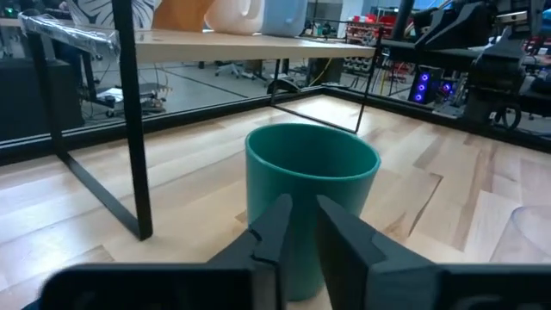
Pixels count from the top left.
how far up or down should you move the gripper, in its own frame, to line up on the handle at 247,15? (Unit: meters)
up: 0.104m

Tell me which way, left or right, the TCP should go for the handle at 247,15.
left

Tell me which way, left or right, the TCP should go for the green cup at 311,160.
right

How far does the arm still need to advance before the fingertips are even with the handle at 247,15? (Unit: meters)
0.298m

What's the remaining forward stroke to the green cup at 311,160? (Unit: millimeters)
88mm

